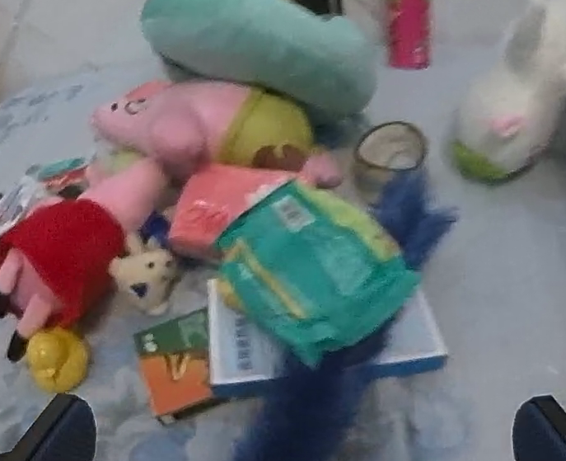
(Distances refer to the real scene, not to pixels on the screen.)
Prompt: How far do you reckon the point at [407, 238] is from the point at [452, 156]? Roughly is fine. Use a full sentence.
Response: Between the point at [407, 238] and the point at [452, 156], the distance is 22 cm.

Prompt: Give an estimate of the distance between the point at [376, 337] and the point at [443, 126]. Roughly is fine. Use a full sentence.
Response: Between the point at [376, 337] and the point at [443, 126], the distance is 37 cm.

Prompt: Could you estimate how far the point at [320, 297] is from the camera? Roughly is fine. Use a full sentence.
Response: From the lens, the point at [320, 297] is about 30 cm away.

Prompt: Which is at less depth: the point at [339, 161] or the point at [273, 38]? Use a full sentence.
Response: Weighing the point at [339, 161] against the point at [273, 38] for camera distance, the nearer is the point at [273, 38].

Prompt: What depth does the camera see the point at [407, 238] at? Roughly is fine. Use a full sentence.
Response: Seen from the camera, the point at [407, 238] lies at a depth of 38 cm.

